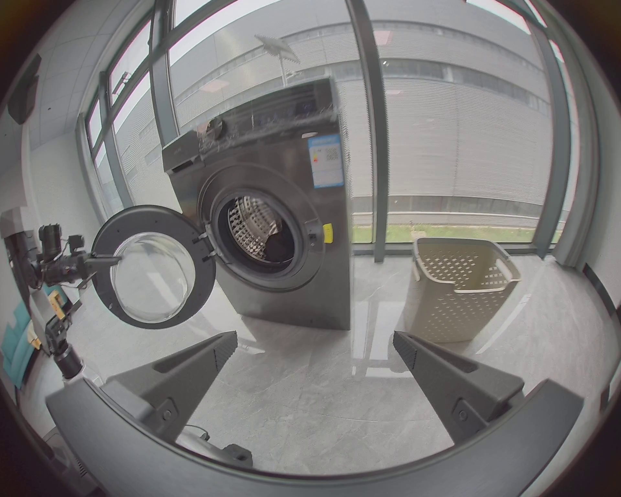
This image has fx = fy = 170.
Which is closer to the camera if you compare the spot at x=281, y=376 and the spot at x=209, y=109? the spot at x=281, y=376
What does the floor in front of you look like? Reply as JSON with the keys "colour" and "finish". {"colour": "grey", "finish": "shiny"}
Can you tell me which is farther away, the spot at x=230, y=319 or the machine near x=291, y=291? the spot at x=230, y=319
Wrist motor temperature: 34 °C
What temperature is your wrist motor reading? 34 °C
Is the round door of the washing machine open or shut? Open
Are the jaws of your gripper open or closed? Open
